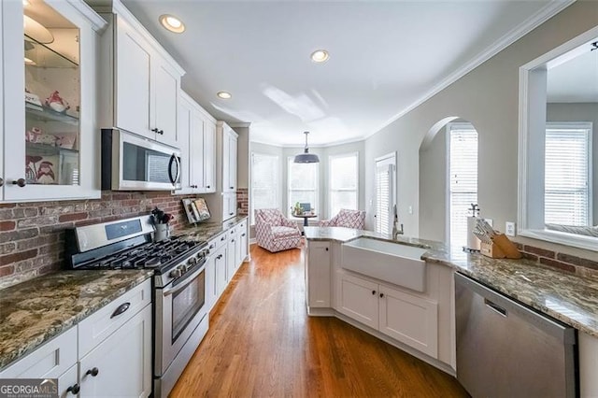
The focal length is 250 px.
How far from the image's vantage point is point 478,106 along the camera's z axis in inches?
95.1

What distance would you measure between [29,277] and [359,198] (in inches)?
230

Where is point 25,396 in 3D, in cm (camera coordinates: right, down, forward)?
(-95, 68, 86)

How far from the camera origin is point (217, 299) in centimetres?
301

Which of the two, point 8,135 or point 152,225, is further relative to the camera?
point 152,225

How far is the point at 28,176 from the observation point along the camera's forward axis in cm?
120

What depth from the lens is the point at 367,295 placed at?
7.87 ft

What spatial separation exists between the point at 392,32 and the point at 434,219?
262 centimetres

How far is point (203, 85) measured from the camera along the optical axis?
9.96ft

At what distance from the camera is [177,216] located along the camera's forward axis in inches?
132

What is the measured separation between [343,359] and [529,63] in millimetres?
2758

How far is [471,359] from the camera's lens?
1.61 metres

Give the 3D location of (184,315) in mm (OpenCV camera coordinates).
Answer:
(-910, 925, 1977)

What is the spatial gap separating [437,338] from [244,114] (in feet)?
13.0

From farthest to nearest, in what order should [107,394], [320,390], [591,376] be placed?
[320,390], [107,394], [591,376]

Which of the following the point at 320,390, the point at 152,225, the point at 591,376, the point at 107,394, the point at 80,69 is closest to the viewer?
the point at 591,376

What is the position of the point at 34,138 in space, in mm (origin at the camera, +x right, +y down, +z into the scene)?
(-1342, -305, 1259)

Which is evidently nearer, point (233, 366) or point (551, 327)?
point (551, 327)

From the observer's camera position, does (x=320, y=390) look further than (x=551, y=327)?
Yes

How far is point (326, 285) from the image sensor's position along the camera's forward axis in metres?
2.77

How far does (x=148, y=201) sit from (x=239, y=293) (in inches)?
66.6

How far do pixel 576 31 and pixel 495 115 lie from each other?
708 millimetres

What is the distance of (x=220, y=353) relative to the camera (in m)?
2.17
